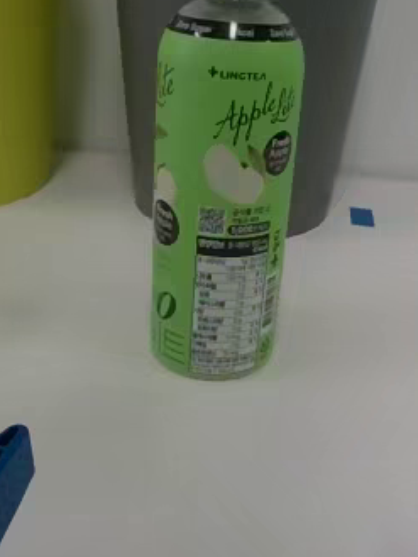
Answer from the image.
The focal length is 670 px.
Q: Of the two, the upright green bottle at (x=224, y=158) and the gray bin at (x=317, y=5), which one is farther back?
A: the gray bin
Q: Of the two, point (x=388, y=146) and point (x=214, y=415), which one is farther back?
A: point (x=388, y=146)
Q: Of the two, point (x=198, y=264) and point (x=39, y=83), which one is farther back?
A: point (x=39, y=83)
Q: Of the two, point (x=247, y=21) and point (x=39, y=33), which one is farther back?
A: point (x=39, y=33)
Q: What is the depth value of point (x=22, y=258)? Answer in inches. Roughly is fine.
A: 17 inches
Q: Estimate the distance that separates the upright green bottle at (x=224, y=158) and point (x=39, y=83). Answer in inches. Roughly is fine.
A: 11 inches
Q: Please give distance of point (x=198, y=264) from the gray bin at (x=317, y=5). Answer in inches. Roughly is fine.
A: 8 inches
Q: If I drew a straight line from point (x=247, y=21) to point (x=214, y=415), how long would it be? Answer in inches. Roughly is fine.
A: 7 inches
